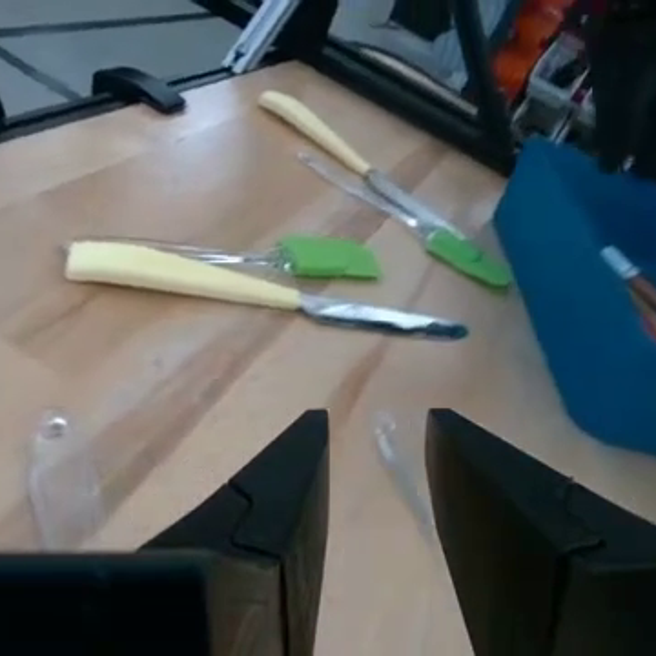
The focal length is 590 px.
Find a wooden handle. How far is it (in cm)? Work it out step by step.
Location: (276, 101)
Endpoints: (265, 93), (370, 168)
Size in pixels = sqrt((370 - 265)**2 + (168 - 93)**2) = 129 px
Real size ~ 10.9 cm
Depth = focal length * real size / size in pixels = 590 * 10.9 / 129 = 49.9 cm
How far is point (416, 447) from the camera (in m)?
0.268
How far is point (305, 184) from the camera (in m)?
0.415
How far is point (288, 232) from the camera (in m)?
0.360
